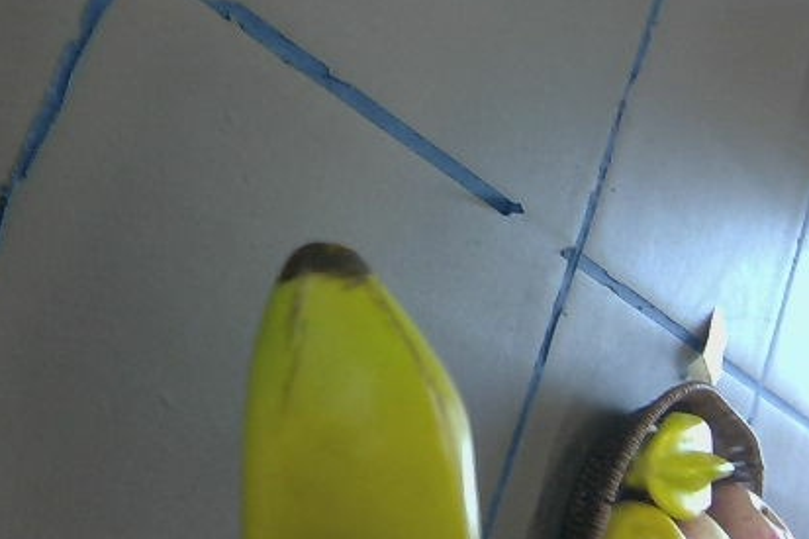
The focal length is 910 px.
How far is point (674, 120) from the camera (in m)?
0.69
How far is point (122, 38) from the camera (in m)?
0.36
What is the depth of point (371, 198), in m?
0.47
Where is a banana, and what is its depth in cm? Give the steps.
Location: (361, 528)
Opposite edges: (245, 430), (469, 430)
Size in pixels = 469 − 245 = 224 px
True size ≈ 3.4 cm
Depth = focal length × true size / size in pixels = 910 × 3.4 / 224 = 13.8 cm
